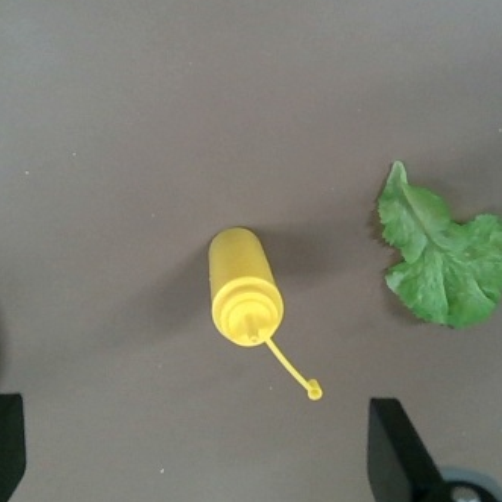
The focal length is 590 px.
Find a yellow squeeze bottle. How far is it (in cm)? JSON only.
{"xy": [247, 305], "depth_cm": 37.6}
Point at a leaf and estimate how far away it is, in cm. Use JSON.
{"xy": [454, 272], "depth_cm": 53.7}
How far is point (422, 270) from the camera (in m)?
0.531
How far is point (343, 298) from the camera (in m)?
0.544
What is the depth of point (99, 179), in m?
0.502
